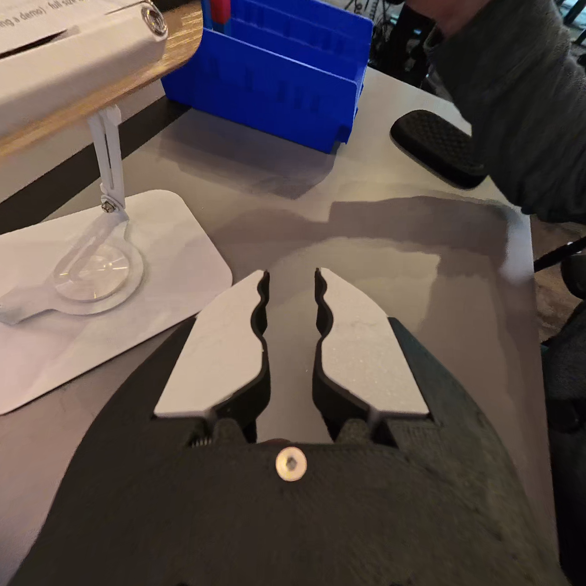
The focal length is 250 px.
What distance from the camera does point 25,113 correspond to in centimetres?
10.2

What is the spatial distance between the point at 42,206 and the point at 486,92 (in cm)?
50.3

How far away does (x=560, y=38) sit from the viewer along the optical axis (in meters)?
0.23

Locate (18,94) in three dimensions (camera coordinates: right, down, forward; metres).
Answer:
(-0.104, -0.075, 0.093)

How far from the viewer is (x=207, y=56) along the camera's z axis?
1.018 ft

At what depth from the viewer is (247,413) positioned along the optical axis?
0.233 feet

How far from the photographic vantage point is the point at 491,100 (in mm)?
277

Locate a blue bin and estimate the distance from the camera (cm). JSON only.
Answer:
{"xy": [269, 85], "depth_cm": 32.3}

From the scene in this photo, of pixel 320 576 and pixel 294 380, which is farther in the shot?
pixel 294 380

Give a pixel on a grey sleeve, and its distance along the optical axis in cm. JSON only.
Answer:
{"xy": [523, 111], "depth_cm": 27.0}

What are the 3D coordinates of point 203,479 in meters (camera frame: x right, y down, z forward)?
(-0.017, 0.036, 0.047)

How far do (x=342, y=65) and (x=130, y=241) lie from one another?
473 millimetres

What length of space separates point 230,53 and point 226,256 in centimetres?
25.1

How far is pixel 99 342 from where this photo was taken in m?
0.22

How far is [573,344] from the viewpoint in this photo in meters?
0.28

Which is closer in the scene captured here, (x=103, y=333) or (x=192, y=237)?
(x=103, y=333)

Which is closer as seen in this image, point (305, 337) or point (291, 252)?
point (305, 337)

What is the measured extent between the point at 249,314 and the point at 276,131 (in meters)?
0.38

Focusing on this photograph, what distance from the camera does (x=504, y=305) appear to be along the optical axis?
31.9cm
